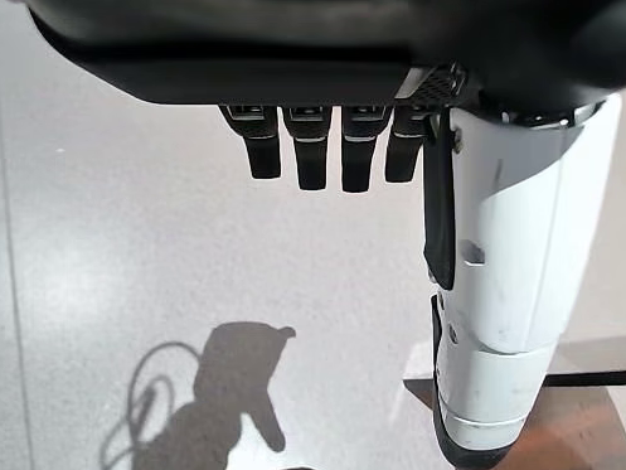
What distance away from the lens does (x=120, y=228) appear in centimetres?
63.6

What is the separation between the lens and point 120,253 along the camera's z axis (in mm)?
616

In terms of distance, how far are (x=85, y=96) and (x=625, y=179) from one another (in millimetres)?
1108

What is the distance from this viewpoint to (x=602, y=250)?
749 millimetres

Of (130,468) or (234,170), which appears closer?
(130,468)

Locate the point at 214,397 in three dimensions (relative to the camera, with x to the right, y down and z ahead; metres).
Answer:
(-0.123, 0.205, 0.543)

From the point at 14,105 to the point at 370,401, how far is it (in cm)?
74.6

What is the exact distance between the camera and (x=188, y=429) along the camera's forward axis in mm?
522

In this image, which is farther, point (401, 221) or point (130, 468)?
point (401, 221)

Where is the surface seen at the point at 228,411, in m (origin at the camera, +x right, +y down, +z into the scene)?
(-0.104, 0.220, 0.537)

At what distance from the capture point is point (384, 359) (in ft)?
1.961

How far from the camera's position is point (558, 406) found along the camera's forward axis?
0.596m

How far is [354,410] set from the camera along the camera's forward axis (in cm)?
55.7

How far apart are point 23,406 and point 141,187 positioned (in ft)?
1.077

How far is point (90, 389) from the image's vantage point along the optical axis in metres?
0.528

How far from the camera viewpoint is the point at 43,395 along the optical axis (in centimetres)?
51.9

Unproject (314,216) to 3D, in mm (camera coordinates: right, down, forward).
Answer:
(3, -33, 705)

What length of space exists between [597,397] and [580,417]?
54mm

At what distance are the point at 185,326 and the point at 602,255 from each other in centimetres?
74.1

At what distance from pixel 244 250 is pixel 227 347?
0.492ft

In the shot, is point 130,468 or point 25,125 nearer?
point 130,468
